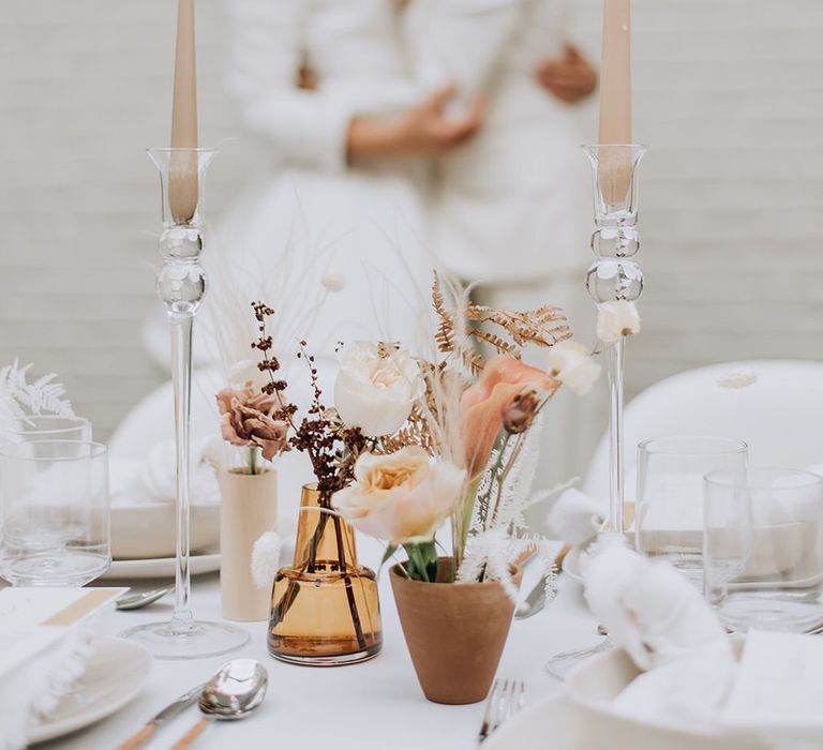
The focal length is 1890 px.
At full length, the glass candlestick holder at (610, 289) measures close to 0.4m.
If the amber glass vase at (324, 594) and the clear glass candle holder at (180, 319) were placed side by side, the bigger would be the clear glass candle holder.
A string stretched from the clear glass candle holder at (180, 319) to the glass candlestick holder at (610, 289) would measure 0.3m.
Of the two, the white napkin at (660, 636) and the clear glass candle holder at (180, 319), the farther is the clear glass candle holder.
